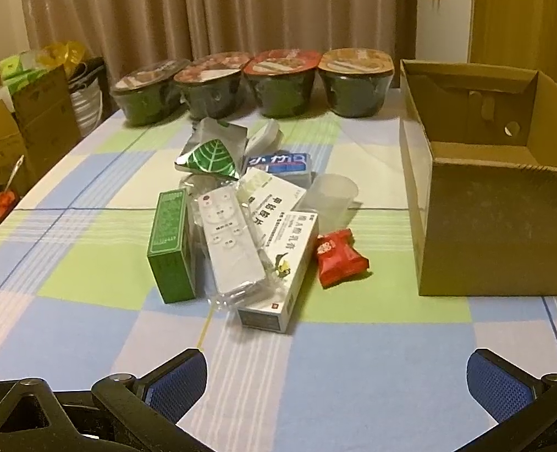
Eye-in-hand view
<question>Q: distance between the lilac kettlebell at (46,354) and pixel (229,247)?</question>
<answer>Lilac kettlebell not found.</answer>
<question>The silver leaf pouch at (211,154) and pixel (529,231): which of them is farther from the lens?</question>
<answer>The silver leaf pouch at (211,154).</answer>
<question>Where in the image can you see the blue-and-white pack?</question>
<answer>(282,162)</answer>
